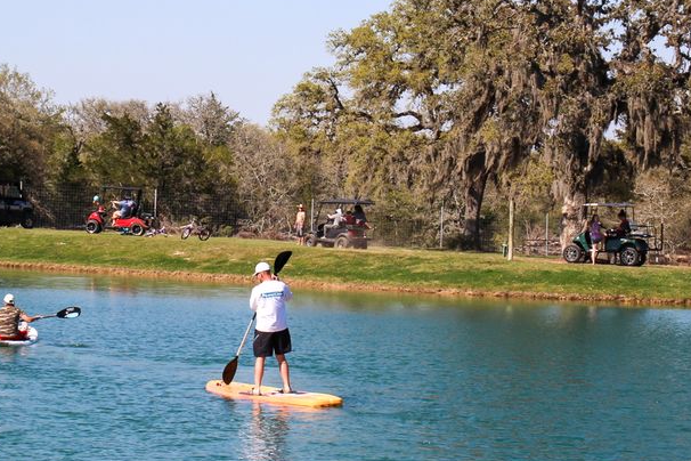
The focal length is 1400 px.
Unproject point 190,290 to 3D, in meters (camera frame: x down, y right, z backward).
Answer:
(2.04, -5.27, -47.75)

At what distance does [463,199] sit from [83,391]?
50.3m

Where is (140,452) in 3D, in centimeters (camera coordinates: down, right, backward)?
(304, -281, -1925)

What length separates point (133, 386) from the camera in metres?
25.3

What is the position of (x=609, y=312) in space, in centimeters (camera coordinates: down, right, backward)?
(260, 844, -4567)

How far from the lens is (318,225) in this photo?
63594mm

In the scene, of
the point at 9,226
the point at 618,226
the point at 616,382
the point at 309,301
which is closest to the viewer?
the point at 616,382

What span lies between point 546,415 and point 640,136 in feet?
121

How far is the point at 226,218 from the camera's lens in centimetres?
7229

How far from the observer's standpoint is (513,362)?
102ft

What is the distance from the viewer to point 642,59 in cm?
6121

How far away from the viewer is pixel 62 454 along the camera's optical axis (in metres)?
18.9

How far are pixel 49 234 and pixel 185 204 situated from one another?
1298 centimetres

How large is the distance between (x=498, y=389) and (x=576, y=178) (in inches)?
1376

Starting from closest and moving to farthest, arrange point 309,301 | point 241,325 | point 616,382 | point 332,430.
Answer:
point 332,430, point 616,382, point 241,325, point 309,301

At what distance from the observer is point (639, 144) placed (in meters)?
59.6

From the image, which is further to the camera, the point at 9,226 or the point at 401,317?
the point at 9,226

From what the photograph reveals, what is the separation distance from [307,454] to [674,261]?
44.5m

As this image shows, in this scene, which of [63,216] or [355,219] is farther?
[63,216]

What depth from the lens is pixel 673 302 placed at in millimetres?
49082

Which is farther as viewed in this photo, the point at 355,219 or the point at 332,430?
the point at 355,219

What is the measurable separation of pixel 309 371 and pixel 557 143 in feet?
111

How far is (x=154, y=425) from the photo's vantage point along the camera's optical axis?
70.4ft
